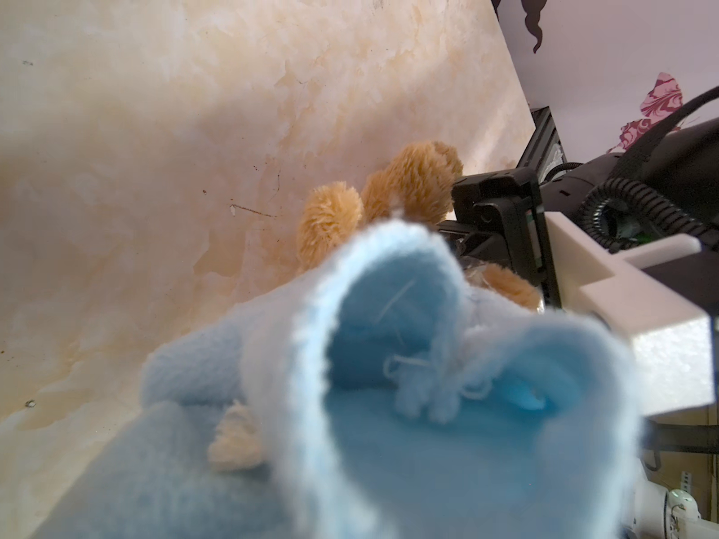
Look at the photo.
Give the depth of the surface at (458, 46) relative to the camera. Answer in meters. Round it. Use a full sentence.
The photo places the surface at (458, 46) at a depth of 0.40 meters.
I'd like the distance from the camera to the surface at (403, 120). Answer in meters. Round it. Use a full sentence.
The camera sees the surface at (403, 120) at a depth of 0.33 meters.
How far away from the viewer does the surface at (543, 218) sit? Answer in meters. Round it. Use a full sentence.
The surface at (543, 218) has a depth from the camera of 0.15 meters.
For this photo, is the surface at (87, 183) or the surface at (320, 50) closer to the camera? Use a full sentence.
Between the surface at (87, 183) and the surface at (320, 50), the one that comes first in depth is the surface at (87, 183).
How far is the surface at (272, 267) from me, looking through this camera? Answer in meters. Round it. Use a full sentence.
The z-distance from the camera to the surface at (272, 267) is 0.24 meters.
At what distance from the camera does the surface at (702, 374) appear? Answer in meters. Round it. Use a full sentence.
By my estimate, the surface at (702, 374) is 0.08 meters from the camera.
